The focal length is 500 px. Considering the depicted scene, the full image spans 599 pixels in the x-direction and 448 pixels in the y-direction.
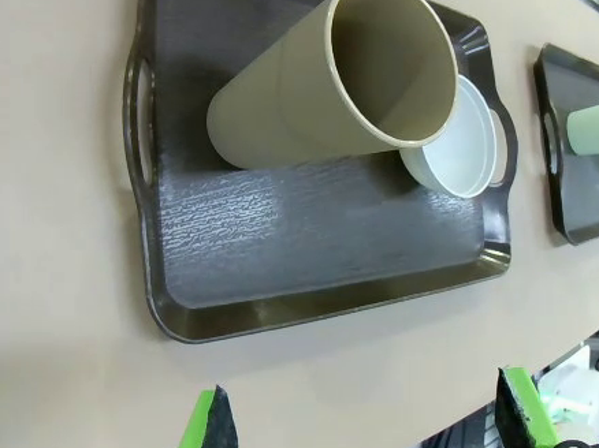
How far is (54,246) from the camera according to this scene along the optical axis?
28.1 centimetres

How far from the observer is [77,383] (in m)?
0.283

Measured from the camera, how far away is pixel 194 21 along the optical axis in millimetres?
336

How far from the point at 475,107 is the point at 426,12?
0.228 m

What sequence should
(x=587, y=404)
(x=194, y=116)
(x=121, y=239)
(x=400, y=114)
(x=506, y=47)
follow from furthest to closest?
1. (x=587, y=404)
2. (x=506, y=47)
3. (x=194, y=116)
4. (x=121, y=239)
5. (x=400, y=114)

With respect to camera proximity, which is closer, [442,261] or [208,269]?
[208,269]

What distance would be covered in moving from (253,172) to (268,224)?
0.040 meters

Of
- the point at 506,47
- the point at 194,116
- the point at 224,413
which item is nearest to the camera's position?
the point at 224,413

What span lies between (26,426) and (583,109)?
82.9cm

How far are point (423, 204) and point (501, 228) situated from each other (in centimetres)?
11.8

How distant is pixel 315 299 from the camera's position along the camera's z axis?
376 millimetres

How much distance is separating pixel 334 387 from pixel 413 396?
0.102 meters

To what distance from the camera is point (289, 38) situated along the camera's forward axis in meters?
0.229

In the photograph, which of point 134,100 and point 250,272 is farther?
point 250,272

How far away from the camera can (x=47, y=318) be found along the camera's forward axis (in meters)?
0.276

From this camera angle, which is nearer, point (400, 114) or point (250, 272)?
point (400, 114)

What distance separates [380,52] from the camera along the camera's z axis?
0.277 m

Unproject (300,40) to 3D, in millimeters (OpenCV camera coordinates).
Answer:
(-1, -84, 217)

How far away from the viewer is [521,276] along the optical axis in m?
0.565

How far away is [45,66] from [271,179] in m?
0.181

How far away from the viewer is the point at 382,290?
41.1cm

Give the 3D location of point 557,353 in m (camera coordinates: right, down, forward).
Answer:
(0.360, 0.185, 0.618)

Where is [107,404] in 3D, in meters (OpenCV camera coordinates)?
(-0.126, 0.118, 0.293)
